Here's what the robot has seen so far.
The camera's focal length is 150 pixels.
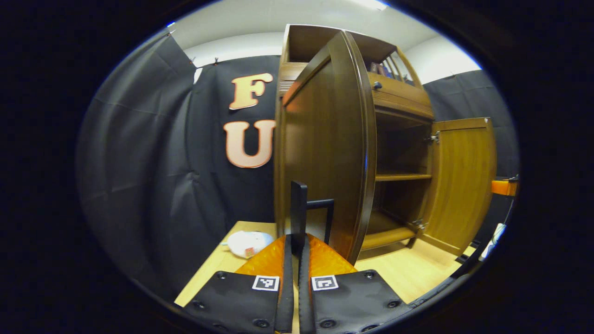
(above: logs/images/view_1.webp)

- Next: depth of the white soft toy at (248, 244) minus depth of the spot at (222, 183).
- roughly -16.1 inches
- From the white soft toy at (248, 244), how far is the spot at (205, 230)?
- roughly 21.6 inches
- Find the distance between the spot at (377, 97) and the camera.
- roughly 13.6 inches
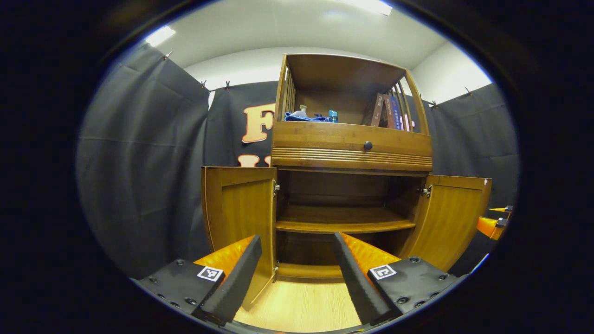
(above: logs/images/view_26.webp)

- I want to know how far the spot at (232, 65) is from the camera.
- roughly 41.3 inches
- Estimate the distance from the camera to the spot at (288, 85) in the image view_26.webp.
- roughly 24.2 inches
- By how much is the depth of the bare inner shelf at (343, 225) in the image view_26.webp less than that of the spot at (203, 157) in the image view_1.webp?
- 14.3 inches
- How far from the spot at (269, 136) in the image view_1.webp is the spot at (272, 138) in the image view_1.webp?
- roughly 0.8 inches
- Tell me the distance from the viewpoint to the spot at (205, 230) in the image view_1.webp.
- roughly 30.6 inches
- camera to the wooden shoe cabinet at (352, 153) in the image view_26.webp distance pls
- roughly 16.2 inches
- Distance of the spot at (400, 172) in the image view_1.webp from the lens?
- roughly 19.1 inches
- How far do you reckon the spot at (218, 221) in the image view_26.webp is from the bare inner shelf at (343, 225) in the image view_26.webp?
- roughly 16.8 inches
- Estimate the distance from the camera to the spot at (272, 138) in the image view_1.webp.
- roughly 32.9 inches
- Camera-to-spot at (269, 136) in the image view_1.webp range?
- roughly 32.9 inches
